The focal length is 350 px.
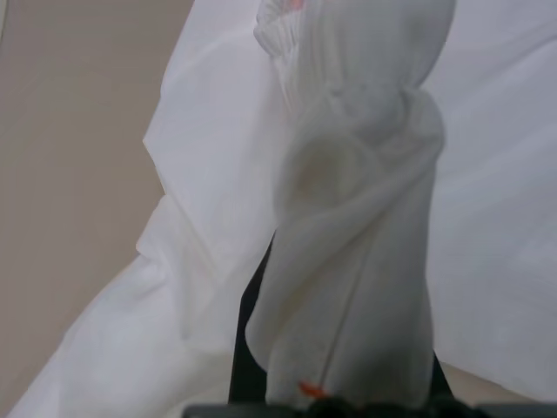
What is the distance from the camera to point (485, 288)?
180 millimetres

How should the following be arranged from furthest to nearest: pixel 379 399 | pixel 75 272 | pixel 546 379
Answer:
pixel 75 272 > pixel 546 379 > pixel 379 399

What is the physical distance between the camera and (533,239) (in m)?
0.182

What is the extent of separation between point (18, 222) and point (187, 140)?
149 millimetres

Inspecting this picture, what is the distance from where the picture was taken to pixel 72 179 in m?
0.239

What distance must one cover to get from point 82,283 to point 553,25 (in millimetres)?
328

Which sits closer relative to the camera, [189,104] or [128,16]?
[189,104]

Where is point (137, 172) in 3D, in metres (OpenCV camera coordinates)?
(-0.094, -0.023, 0.230)

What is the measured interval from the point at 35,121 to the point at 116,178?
9.3cm

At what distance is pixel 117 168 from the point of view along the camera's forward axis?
23.4 cm

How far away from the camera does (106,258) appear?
219 mm

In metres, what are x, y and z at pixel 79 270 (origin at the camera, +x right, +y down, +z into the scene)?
(-0.128, 0.041, 0.220)

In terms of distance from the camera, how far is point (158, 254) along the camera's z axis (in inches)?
6.90

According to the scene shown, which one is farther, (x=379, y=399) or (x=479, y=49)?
(x=479, y=49)

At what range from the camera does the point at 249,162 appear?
0.176m

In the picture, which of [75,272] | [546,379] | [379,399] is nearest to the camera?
[379,399]

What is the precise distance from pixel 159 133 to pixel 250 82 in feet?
0.190

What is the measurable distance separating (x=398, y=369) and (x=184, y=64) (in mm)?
189

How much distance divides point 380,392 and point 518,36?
0.772 ft

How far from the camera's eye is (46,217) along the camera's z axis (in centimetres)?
23.5

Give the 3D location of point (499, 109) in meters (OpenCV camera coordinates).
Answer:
(0.131, -0.058, 0.200)

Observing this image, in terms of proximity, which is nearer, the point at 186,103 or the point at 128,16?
the point at 186,103

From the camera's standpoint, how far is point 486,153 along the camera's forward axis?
19.7cm
